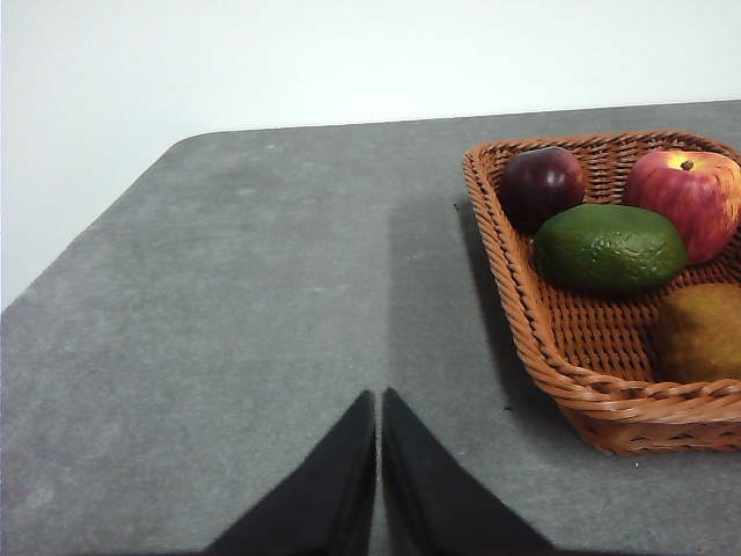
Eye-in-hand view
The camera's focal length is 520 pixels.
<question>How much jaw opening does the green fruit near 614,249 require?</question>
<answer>~5.3 cm.</answer>
